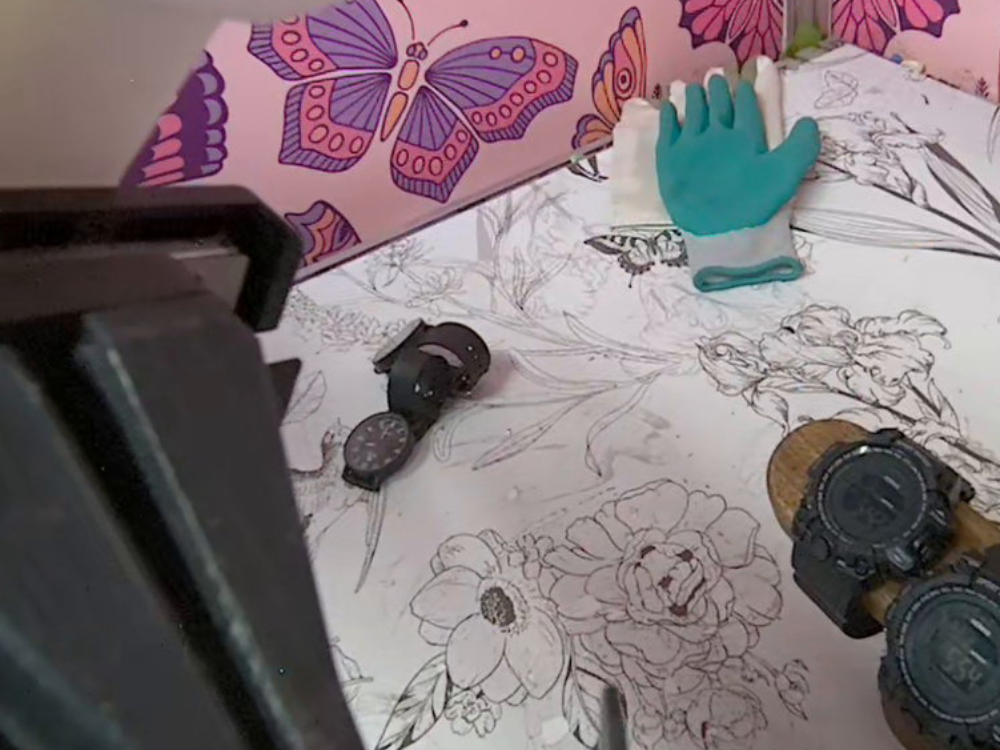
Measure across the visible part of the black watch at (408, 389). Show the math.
Actual size: about 10.1 cm
Opposite edges: (342, 464), (467, 325)
Size in pixels = sqrt((467 - 342)^2 + (464 - 325)^2) = 187 px
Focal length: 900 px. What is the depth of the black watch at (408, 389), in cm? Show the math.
Depth = focal length * actual size / size in pixels = 900 * 10.1 / 187 = 48.6 cm
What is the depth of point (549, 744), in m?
0.375
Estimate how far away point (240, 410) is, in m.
0.102
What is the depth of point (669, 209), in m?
0.637
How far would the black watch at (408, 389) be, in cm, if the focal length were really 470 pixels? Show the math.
Depth = focal length * actual size / size in pixels = 470 * 10.1 / 187 = 25.4 cm
